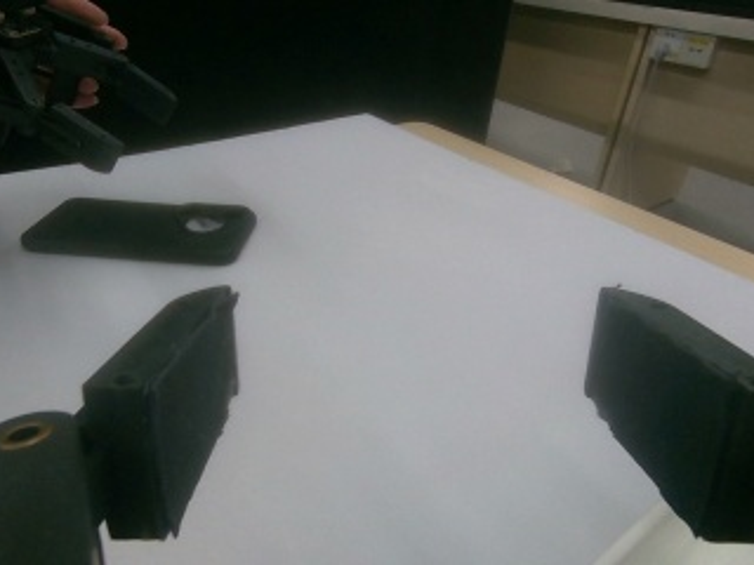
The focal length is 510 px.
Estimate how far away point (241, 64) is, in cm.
107.0
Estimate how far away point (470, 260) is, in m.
0.39
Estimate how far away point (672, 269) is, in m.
0.39
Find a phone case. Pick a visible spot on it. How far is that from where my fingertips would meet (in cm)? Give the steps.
Where the fingertips would meet: at (408, 313), depth ≈ 11.2 cm
Phone case: at (140, 231), depth ≈ 39.3 cm
Ahead = object depth - fingertip depth = 39.3 - 11.2 = 28.1 cm
Right of the fingertips ≈ -18.3 cm
Down from the fingertips ≈ -4.6 cm
Distance = sqrt(ahead^2 + right^2 + down^2) = sqrt(28.1^2 + (-18.3)^2 + (-4.6)^2) = 33.8 cm
